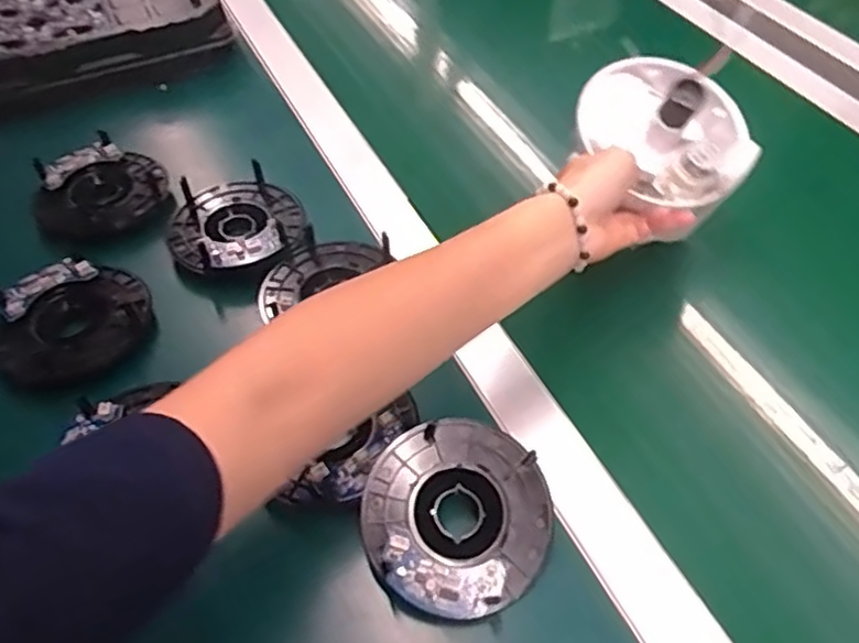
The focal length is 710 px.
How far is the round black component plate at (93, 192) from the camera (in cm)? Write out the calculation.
Edges: (34, 195), (171, 194)
Physical span ≈ 10.8 cm
Apparent span = √((171 − 34)² + (195 − 194)²) = 137 px
Distance = focal length × physical span / apparent span = 710 × 10.8 / 137 = 56.0 cm
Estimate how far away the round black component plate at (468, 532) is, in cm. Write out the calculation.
Edges: (455, 418), (455, 621)
Physical span ≈ 11.0 cm
Apparent span = 621 − 418 = 203 px
Distance = focal length × physical span / apparent span = 710 × 11.0 / 203 = 38.5 cm
